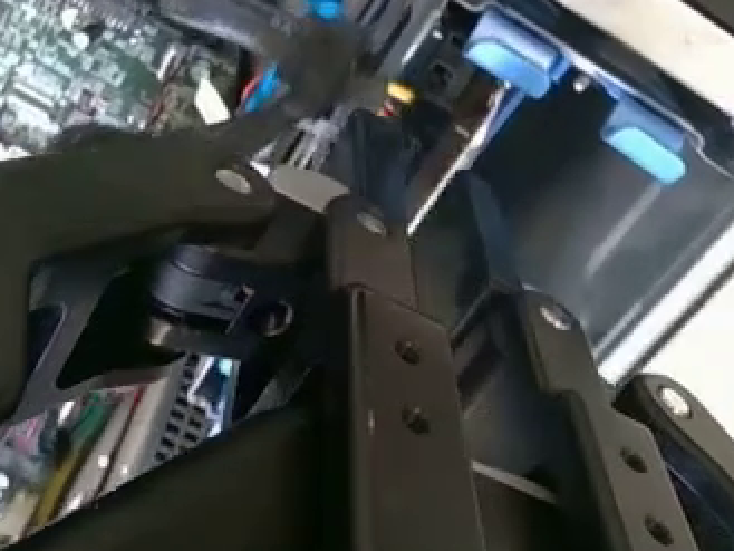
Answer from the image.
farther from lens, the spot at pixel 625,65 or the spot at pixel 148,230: The spot at pixel 625,65.
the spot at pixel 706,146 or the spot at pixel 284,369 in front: The spot at pixel 284,369.
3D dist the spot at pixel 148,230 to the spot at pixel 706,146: 0.12 m.
